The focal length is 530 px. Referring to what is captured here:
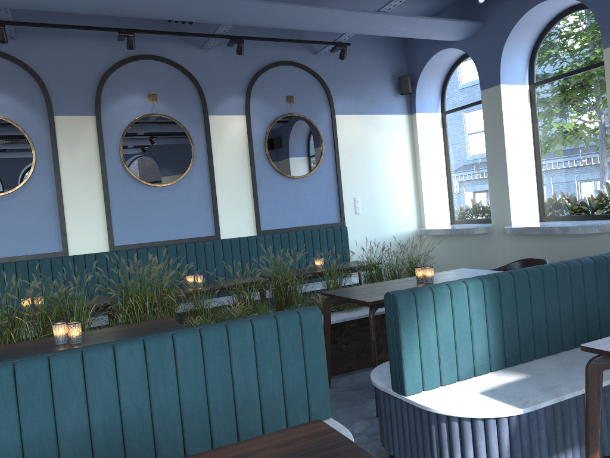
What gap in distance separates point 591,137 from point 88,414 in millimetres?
5795

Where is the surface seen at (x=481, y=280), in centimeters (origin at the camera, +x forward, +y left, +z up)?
(278, -92, -27)

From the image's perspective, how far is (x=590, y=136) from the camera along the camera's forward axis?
19.2 feet

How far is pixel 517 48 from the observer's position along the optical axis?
20.6 ft

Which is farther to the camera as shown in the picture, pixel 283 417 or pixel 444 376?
pixel 444 376

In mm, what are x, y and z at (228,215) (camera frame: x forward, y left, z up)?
(6585, 954, 167)

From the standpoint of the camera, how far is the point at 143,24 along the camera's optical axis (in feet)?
20.2

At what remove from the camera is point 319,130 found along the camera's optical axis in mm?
7122

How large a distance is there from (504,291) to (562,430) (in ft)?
2.37

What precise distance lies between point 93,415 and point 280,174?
5.18 m

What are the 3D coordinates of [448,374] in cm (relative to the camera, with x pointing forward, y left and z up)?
(264, -72, -73)

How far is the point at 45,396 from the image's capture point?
186cm

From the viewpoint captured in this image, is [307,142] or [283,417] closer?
[283,417]

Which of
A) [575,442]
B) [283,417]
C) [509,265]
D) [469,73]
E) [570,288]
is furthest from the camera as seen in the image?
[469,73]

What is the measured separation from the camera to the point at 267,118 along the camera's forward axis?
269 inches

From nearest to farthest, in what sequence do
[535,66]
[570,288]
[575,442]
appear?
1. [575,442]
2. [570,288]
3. [535,66]

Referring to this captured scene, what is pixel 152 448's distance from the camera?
2020mm

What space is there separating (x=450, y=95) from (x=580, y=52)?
2119mm

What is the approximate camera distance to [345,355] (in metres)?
4.43

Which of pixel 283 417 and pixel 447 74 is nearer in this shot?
pixel 283 417

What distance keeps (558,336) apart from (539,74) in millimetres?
4393

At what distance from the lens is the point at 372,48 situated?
754 centimetres

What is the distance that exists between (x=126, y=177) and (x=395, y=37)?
4353 mm
